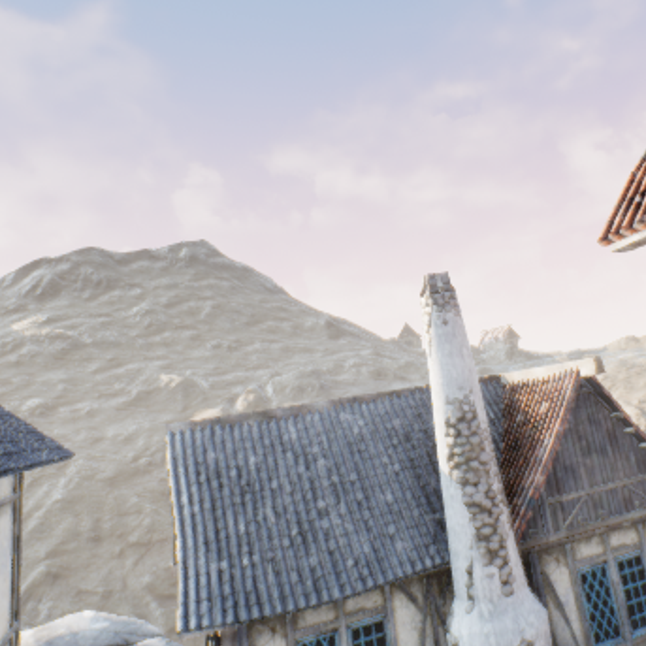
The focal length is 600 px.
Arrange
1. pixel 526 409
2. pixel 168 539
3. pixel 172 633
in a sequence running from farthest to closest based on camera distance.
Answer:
pixel 168 539 > pixel 172 633 > pixel 526 409

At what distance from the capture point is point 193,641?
34.4m

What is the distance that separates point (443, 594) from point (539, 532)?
6.72 ft

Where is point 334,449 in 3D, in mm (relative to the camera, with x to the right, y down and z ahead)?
(321, 2447, 13003)

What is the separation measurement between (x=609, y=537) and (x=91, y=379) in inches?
2746

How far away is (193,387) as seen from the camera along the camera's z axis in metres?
70.7

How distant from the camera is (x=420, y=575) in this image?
459 inches

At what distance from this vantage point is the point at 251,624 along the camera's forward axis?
10899 mm

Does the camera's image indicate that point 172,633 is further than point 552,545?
Yes

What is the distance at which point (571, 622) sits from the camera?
453 inches

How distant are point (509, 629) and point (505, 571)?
804mm

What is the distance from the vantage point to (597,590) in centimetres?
1173

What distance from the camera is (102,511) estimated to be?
45062 mm

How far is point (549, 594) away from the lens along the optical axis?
11.5 m

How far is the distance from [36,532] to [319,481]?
35680 millimetres

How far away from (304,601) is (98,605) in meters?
29.5

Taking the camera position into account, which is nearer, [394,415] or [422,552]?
[422,552]

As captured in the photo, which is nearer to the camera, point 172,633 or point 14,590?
point 14,590

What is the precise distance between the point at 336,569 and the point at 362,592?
22.2 inches

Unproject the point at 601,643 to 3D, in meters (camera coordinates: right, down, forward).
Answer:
(5.11, 5.65, 11.58)

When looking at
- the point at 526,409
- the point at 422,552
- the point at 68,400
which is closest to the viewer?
the point at 422,552

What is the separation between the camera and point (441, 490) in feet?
41.0

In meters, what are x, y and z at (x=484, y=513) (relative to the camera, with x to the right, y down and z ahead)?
(2.84, 3.15, 10.78)
